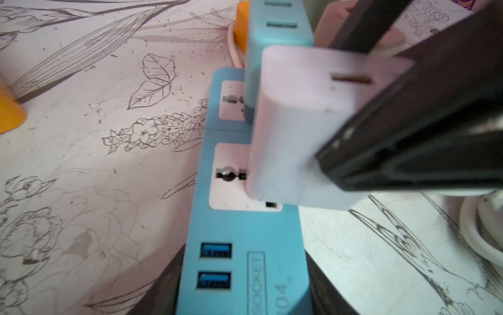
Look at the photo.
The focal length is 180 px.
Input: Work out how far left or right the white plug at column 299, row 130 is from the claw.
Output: 1.6 centimetres right
